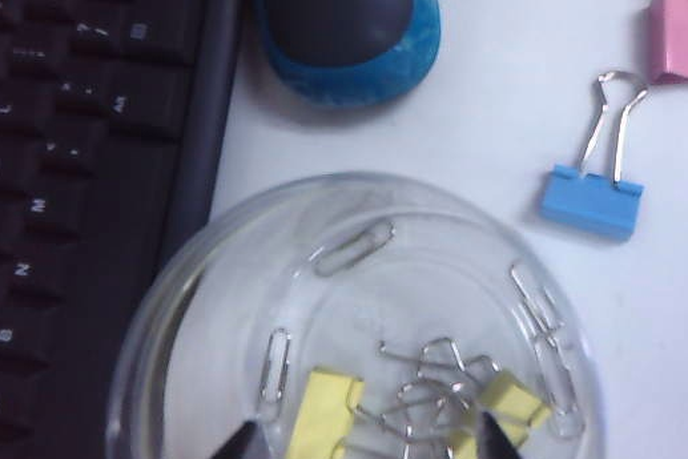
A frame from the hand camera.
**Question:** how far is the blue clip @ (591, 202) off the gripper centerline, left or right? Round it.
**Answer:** Right by 5 centimeters

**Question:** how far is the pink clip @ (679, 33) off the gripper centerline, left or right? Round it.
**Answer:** Right by 8 centimeters

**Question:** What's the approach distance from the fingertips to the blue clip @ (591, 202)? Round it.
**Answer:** 8 centimeters

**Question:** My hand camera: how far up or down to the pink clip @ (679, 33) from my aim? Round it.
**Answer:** Up by 4 centimeters

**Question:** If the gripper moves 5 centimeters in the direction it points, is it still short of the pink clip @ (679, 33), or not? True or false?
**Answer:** True

